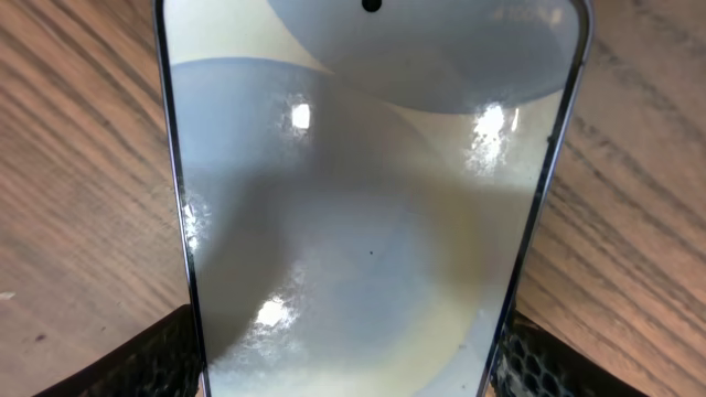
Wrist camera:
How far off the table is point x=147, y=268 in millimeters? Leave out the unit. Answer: 0
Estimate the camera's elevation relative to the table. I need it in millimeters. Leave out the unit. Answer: 79
